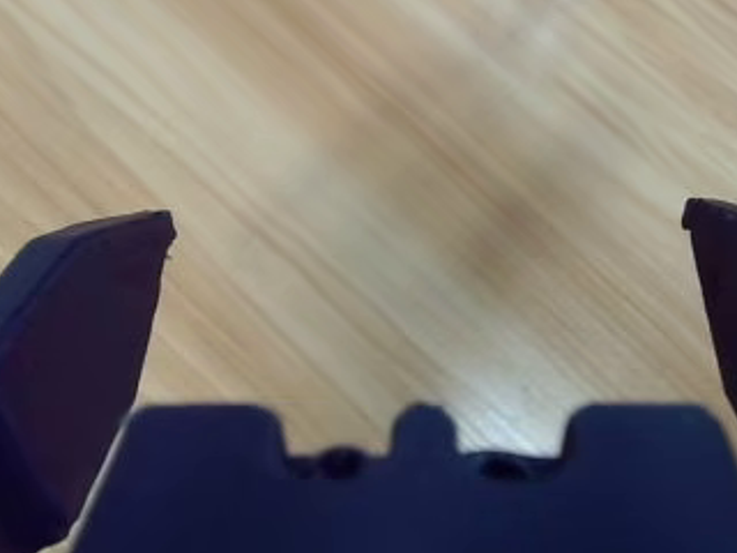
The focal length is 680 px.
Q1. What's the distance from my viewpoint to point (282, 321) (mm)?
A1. 314

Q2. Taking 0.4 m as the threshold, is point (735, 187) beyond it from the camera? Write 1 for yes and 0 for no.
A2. 0

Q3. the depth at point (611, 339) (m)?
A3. 0.301

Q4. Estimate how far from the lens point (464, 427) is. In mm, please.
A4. 301

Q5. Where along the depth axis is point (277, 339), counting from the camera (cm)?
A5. 31.3

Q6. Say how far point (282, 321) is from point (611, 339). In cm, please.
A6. 14.8

